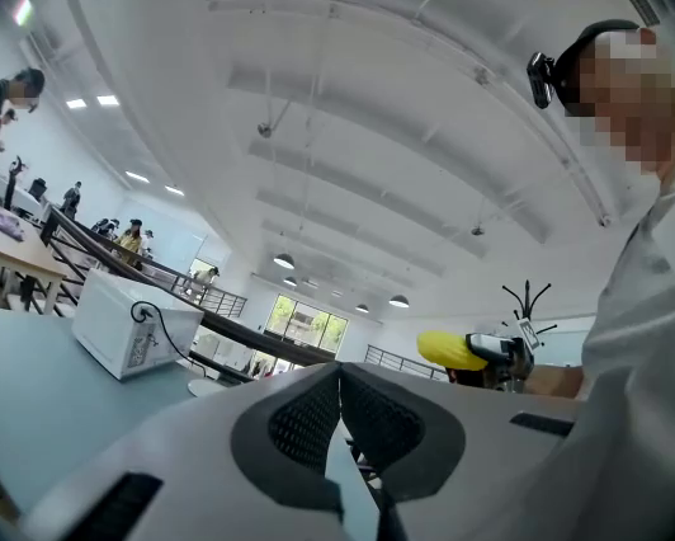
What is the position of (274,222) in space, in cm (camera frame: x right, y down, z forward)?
(-180.3, -137.1, 526.2)

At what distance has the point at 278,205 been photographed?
4424 millimetres

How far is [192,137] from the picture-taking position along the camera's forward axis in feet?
6.287

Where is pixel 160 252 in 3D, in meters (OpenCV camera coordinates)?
(-4.696, -0.487, 3.997)

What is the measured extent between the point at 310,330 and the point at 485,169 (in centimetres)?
685.1

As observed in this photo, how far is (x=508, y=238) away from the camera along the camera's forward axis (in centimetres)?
297.4

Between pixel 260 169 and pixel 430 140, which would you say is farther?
pixel 260 169

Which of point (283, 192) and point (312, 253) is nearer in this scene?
point (283, 192)

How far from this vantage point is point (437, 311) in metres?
5.353

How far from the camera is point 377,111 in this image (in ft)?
6.429

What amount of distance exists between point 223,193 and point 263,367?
594.2 cm

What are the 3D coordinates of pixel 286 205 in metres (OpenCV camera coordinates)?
(-1.246, -1.591, 4.425)

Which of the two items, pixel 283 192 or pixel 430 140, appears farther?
pixel 283 192

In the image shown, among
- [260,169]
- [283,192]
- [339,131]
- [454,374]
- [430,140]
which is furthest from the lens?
[283,192]

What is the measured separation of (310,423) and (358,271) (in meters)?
6.015

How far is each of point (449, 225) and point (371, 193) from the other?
1.709 meters

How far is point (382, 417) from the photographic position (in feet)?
0.233

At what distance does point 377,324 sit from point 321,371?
8010 millimetres

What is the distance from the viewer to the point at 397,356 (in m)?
5.782

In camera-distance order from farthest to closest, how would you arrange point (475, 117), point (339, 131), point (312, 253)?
point (312, 253) → point (339, 131) → point (475, 117)

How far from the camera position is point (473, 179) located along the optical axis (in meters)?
2.237

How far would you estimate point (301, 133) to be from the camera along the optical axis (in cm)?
266.9

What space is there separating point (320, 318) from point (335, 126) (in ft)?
20.502
